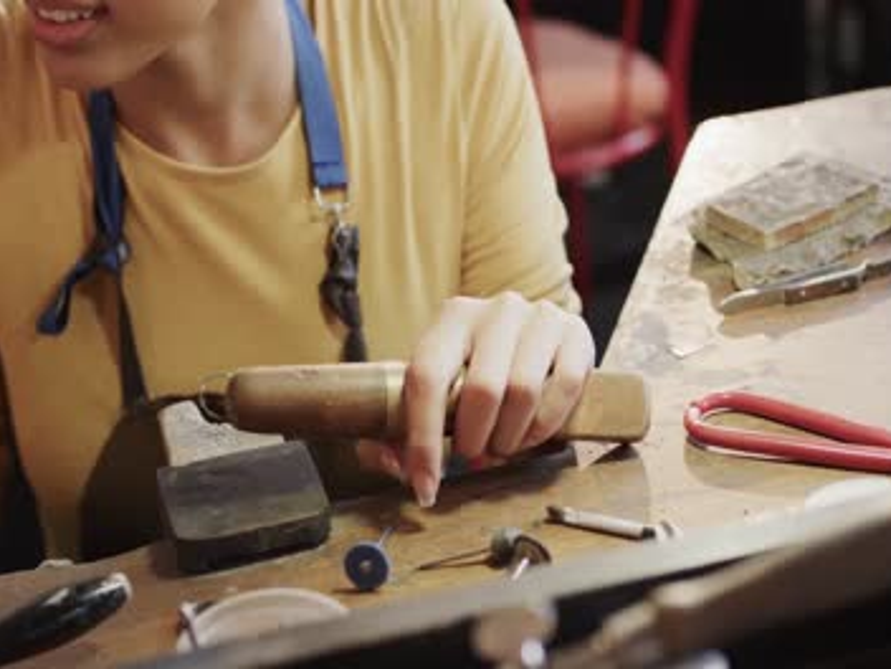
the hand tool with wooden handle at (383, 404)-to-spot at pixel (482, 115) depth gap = 0.3 metres.
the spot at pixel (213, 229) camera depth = 1.4 metres.
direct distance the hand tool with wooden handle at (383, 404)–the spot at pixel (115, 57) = 0.3 metres.
